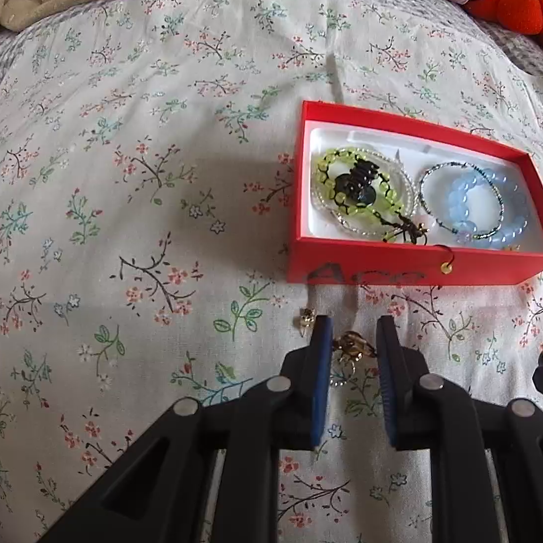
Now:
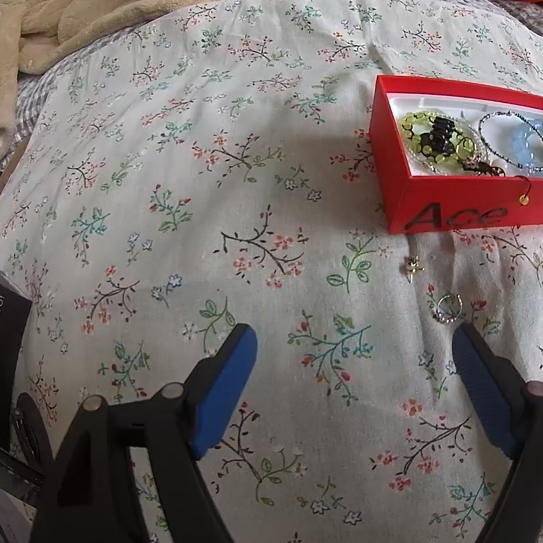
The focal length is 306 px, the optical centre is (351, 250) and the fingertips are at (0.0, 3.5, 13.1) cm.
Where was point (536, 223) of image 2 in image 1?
[462, 284]
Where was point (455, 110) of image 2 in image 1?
[391, 148]
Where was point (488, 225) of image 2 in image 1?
[403, 283]
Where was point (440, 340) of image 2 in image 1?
[326, 402]
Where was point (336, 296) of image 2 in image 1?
[221, 342]
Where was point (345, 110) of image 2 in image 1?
[274, 130]
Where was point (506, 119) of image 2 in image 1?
[449, 166]
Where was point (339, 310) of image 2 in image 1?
[221, 358]
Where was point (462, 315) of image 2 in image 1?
[353, 380]
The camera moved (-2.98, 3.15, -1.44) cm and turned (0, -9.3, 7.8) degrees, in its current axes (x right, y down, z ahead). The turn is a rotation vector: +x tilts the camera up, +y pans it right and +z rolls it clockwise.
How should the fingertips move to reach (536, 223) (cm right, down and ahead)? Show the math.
Same point in image 1: (462, 284)
Lens distortion: too large to triangulate
Depth ~ 20.2 cm
Right of the camera ~ 14.1 cm
Down from the camera ~ -2.0 cm
Offset = (right, down, depth) - fingertips = (14.1, -2.0, 20.2) - (0.0, 3.5, 13.1) = (14.1, -5.5, 7.1) cm
Between the fingers? no
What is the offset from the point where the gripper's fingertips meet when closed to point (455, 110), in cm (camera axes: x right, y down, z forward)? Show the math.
Same point in image 1: (391, 148)
Lens distortion: too large to triangulate
Depth ~ 19.9 cm
Right of the camera ~ 7.7 cm
Down from the camera ~ -10.3 cm
Offset = (right, down, depth) - fingertips = (7.7, -10.3, 19.9) - (0.0, 3.5, 13.1) = (7.7, -13.8, 6.8) cm
Between the fingers? no
